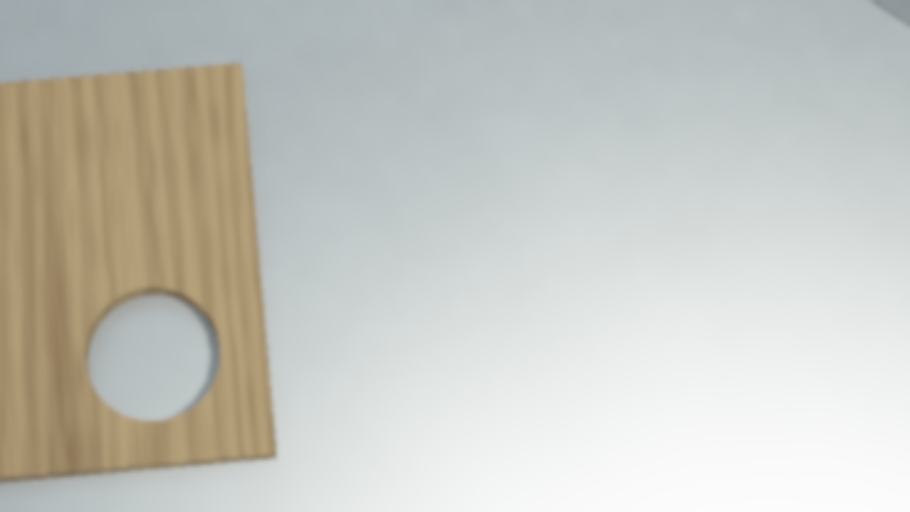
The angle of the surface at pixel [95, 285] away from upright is 90 degrees.
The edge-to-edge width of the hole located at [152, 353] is 4.5 cm.
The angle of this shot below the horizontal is 75 degrees.
